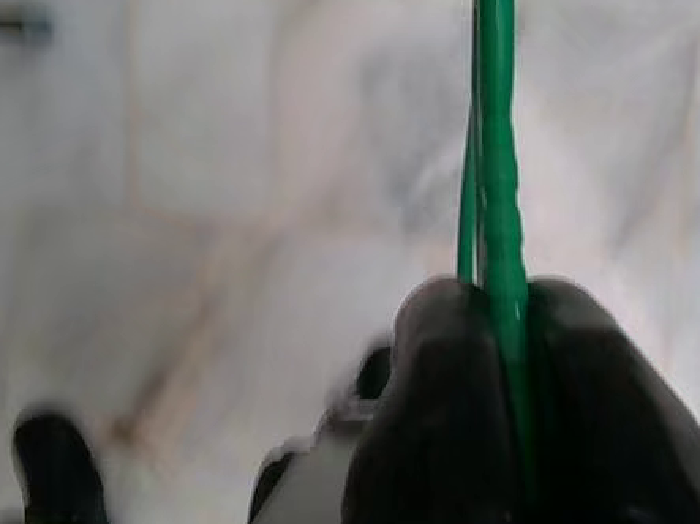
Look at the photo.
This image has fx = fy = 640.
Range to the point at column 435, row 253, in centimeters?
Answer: about 62.2 cm
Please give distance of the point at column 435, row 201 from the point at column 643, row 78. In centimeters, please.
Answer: about 23.2 cm
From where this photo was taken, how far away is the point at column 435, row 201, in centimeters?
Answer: about 62.7 cm
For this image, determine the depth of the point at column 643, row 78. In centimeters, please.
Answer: about 59.7 cm
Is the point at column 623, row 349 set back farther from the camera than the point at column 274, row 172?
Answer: nope
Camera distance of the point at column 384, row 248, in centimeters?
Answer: about 63.7 cm
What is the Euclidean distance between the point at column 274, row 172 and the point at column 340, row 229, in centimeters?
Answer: about 8.7 cm
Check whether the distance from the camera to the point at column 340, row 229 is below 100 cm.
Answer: yep
